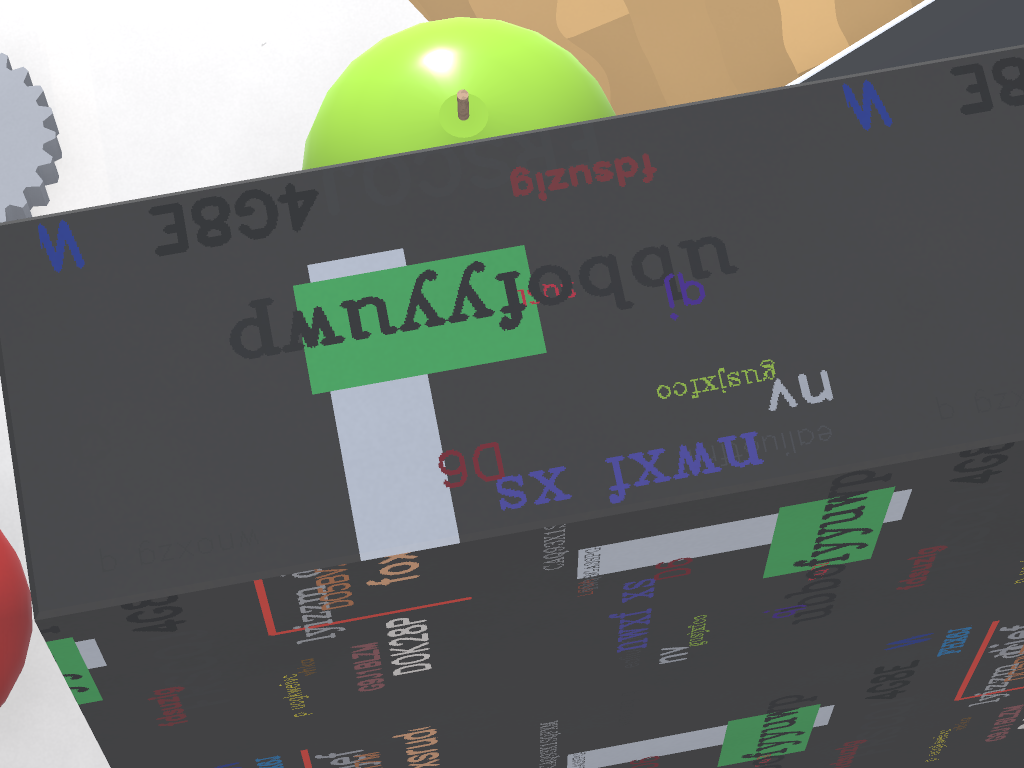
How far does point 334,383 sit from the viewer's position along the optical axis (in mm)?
406

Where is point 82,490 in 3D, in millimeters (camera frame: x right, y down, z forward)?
(-56, 14, 401)

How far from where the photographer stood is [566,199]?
0.42 meters

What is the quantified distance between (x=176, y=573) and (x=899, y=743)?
0.650 feet

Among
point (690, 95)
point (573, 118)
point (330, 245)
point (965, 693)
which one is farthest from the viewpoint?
point (690, 95)

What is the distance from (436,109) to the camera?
0.67 m

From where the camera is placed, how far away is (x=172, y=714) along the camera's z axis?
1.469 feet

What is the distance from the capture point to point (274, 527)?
0.40 meters

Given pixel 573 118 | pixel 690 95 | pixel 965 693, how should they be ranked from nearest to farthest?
pixel 965 693, pixel 573 118, pixel 690 95

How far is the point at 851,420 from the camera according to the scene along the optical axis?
1.326ft

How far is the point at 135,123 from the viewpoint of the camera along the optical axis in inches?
29.49

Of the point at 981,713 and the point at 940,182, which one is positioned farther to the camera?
the point at 981,713

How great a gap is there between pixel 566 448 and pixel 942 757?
19.4cm

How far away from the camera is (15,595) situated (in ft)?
2.18

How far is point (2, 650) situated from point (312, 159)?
12.9 cm

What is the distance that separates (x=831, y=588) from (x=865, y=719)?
8.6 cm

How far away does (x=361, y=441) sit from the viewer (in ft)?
1.32

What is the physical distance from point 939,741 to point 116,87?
0.968ft

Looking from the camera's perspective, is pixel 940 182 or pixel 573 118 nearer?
pixel 940 182

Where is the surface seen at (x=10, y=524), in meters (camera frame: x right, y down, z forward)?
(-0.116, 0.033, 0.712)

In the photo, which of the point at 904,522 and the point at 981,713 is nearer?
the point at 904,522

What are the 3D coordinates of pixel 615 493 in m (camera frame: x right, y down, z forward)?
(0.014, 0.014, 0.401)

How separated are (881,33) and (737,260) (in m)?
0.35
